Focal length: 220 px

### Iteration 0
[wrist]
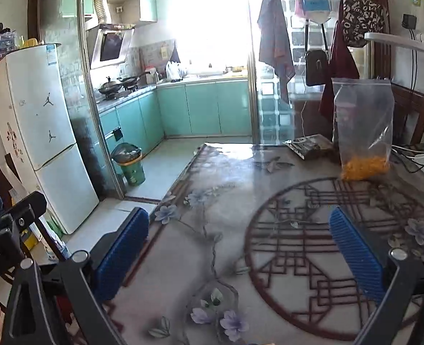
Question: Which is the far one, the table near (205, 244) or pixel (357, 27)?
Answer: pixel (357, 27)


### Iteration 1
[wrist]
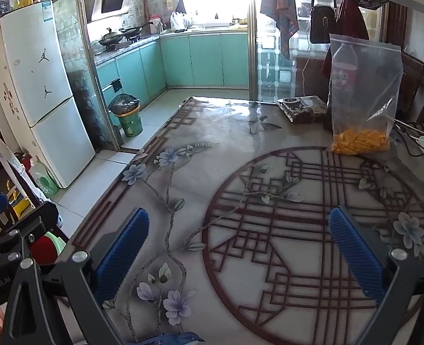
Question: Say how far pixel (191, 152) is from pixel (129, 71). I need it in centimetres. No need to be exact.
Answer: 207

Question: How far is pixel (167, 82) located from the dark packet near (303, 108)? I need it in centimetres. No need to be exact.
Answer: 267

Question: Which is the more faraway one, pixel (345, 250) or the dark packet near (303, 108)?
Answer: dark packet near (303, 108)

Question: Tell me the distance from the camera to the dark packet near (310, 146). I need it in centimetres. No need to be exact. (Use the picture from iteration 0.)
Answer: 63

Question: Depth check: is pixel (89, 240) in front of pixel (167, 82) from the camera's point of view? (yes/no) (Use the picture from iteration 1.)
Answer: yes

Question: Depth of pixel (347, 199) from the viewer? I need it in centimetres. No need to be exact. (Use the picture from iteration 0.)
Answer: 45

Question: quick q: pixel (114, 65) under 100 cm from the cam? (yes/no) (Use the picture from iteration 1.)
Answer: no

